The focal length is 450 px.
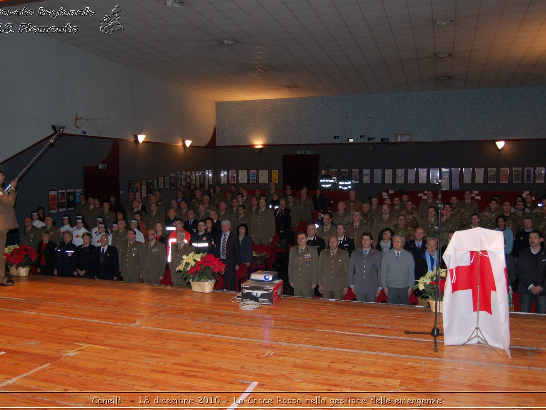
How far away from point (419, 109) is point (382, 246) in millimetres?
11147

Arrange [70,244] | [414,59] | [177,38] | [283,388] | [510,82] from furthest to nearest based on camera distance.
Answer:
1. [510,82]
2. [414,59]
3. [177,38]
4. [70,244]
5. [283,388]

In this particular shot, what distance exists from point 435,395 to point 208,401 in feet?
6.51

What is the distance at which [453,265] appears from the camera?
4853 mm

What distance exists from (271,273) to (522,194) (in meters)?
13.2

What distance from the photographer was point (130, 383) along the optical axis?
417 centimetres

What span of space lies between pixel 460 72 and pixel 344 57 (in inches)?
174

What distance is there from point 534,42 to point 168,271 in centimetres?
1055

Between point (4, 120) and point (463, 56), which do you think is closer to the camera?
point (4, 120)

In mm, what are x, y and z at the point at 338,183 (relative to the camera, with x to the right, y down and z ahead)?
(2801, -927, 19068)

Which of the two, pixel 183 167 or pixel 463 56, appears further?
pixel 183 167

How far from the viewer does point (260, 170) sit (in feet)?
66.1

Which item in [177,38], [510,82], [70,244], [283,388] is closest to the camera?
[283,388]

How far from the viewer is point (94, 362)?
4621 millimetres

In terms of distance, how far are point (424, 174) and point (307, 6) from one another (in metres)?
10.9

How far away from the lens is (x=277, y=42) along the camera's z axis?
449 inches

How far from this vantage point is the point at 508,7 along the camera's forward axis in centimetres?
897

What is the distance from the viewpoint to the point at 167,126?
1625 cm

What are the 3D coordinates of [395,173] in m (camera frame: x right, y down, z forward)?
(5.03, -1.31, 18.44)

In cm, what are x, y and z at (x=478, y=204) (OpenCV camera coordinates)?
(788, -2, 1719)

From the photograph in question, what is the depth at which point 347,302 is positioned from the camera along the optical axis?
669 centimetres

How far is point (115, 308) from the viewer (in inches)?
252
